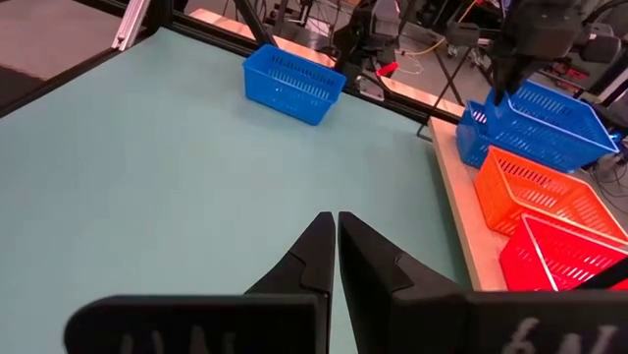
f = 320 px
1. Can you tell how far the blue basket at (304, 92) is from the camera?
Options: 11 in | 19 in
19 in
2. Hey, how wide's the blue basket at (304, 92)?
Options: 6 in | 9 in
6 in
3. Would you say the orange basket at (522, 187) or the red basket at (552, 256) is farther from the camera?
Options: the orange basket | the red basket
the orange basket
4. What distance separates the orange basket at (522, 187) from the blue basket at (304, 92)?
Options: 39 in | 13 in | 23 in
13 in
